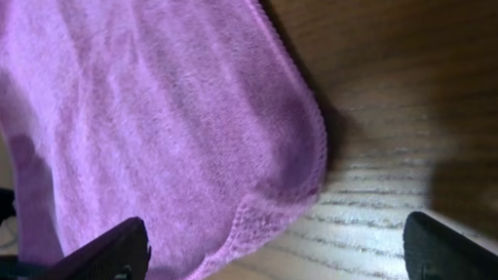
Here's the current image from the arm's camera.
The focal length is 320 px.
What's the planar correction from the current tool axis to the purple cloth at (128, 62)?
left 8.3cm, up 2.7cm
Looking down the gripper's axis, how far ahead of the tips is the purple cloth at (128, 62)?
about 11.0cm
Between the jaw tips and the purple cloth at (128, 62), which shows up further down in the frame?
the jaw tips
